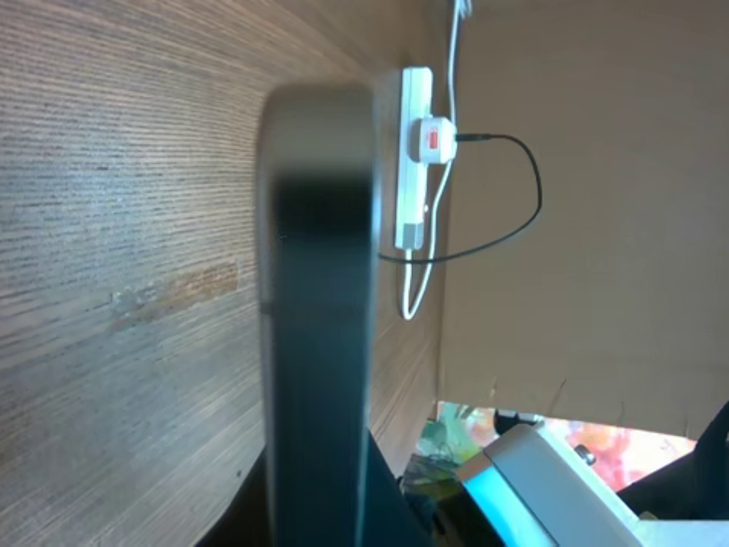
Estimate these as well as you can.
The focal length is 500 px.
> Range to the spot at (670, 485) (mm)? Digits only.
188
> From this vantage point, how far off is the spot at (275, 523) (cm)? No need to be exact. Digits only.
6
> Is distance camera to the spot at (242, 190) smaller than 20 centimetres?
nope
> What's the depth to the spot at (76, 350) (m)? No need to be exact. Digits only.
0.16
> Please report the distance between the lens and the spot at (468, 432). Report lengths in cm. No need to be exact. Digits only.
264
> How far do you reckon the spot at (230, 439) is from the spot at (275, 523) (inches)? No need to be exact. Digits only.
9
